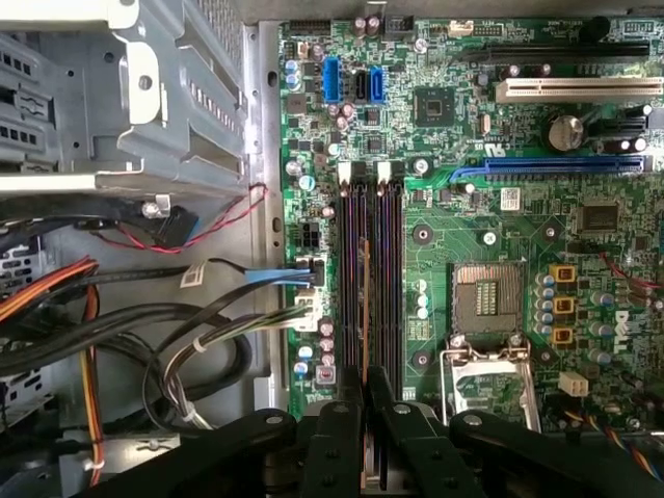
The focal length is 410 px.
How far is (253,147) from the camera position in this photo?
24.2 centimetres

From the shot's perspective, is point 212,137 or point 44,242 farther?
point 44,242

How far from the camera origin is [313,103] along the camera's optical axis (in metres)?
0.23

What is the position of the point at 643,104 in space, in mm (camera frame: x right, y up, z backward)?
(177, 82, -231)

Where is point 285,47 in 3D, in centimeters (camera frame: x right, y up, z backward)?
(-2.6, 11.1, -22.6)

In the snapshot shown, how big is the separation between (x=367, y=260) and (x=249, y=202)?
0.08 meters

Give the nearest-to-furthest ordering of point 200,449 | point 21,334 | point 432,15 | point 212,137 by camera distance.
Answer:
point 200,449, point 212,137, point 21,334, point 432,15

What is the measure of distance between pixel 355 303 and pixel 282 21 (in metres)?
0.16

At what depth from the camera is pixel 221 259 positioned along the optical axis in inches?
9.38

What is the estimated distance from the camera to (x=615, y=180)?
0.24m

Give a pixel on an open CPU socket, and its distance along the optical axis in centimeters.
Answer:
(488,300), 24.2 centimeters

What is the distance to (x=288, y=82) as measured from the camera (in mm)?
221

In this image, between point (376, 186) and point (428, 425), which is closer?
point (428, 425)

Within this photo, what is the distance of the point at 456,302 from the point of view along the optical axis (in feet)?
0.79

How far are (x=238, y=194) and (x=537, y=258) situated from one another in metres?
0.18

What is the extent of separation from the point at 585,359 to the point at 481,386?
6.6 cm

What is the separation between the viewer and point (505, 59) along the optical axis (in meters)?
0.22

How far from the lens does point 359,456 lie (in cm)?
8.8

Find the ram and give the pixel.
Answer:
(365, 294)

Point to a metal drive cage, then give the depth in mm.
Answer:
(135,93), 90 mm
